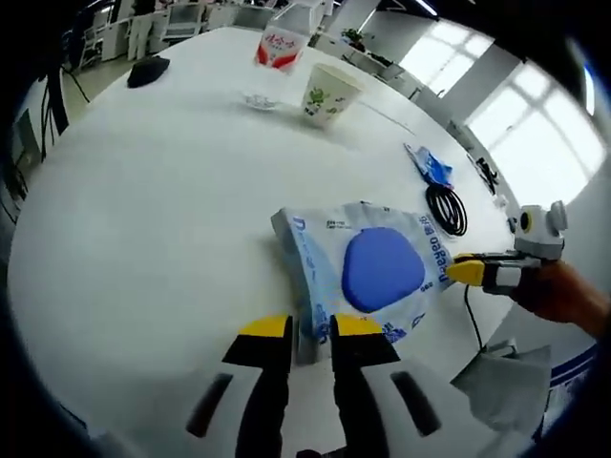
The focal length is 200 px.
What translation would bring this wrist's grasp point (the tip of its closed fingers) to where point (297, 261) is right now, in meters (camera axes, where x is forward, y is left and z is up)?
(0.014, 0.008, 0.027)

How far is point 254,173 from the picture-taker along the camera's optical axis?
17.5cm

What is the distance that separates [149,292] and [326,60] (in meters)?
0.844

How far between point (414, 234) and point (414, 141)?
36.5cm

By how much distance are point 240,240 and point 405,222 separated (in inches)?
7.12

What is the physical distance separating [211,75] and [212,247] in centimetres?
30.0

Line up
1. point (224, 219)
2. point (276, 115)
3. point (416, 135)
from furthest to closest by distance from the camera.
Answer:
point (416, 135), point (276, 115), point (224, 219)

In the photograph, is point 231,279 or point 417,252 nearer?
point 231,279

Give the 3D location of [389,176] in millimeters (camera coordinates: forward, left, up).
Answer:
(280, -116, 78)

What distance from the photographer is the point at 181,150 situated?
15.2cm

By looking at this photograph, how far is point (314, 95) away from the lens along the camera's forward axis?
217mm

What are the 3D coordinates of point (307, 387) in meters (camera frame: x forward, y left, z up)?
(0.111, 0.003, -0.114)

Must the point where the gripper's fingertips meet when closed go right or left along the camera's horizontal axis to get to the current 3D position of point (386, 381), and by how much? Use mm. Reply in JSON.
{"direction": "right", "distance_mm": 28}

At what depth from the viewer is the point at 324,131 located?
0.261 meters

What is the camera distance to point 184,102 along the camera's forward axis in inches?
7.09

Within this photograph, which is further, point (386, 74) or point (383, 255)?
point (386, 74)

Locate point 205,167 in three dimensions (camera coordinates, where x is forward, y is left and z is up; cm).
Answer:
(15.5, 9.4, 5.4)

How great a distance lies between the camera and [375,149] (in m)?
0.304

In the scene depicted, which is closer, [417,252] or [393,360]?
[393,360]

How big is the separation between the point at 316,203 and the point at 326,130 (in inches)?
5.55

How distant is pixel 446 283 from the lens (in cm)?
19.6

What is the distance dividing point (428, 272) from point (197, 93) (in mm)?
370

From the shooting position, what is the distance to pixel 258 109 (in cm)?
22.7

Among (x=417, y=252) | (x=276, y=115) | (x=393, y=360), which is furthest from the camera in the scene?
(x=276, y=115)

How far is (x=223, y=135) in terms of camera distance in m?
0.181

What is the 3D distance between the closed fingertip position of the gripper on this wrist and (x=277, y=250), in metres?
0.049

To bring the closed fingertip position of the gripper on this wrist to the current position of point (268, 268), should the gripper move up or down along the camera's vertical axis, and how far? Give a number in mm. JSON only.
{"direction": "up", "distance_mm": 22}
